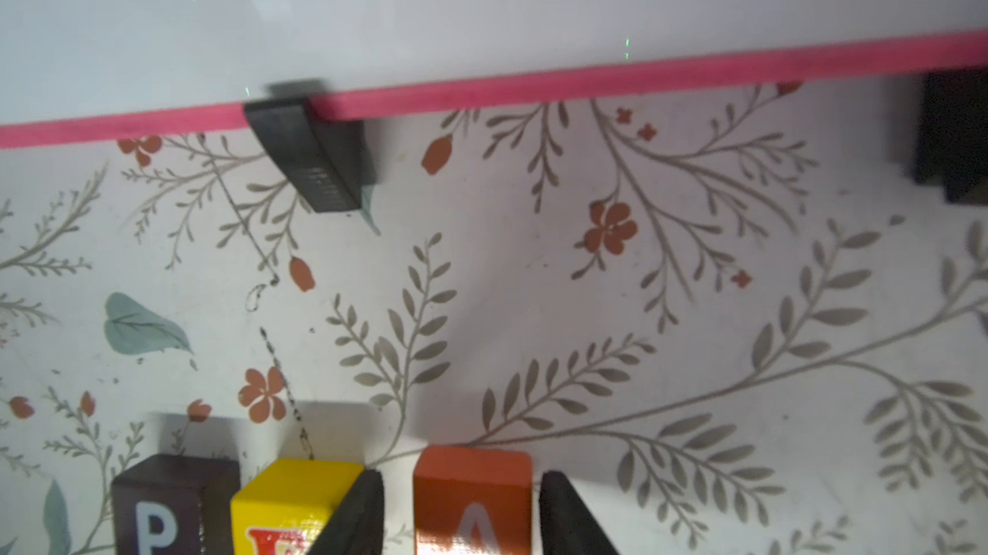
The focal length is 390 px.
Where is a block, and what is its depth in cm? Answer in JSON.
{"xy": [472, 487], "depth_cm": 9.3}
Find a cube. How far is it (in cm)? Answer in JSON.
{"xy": [283, 506], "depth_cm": 9.7}
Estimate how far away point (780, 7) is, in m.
0.064
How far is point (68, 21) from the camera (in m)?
0.075
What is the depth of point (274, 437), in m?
0.118
